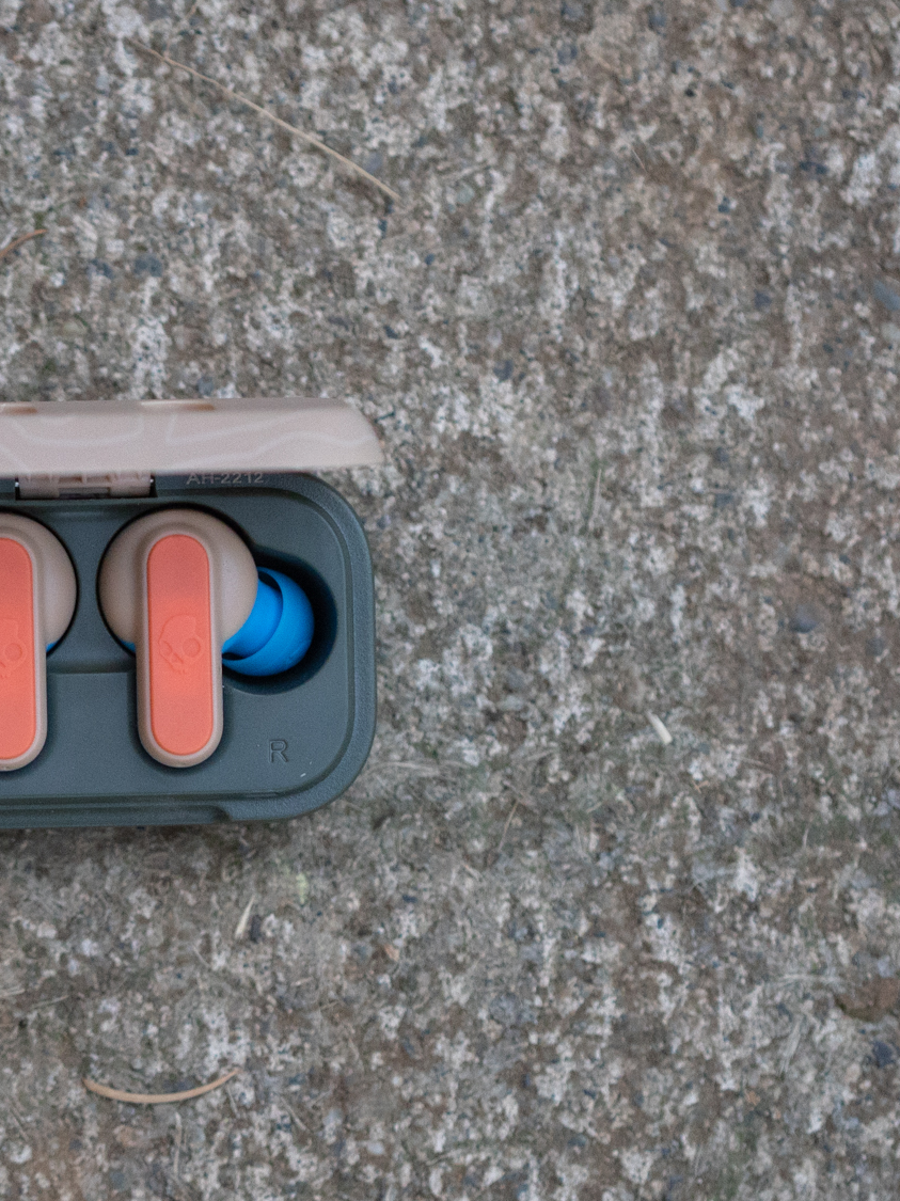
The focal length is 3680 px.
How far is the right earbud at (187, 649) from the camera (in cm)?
39.4
